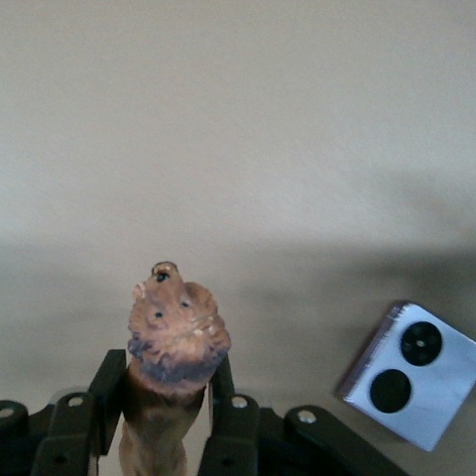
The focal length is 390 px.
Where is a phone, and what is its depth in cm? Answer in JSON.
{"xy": [417, 371], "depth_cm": 26.1}
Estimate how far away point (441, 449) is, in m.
0.28
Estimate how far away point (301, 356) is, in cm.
27.4
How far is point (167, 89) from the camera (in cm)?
26.5
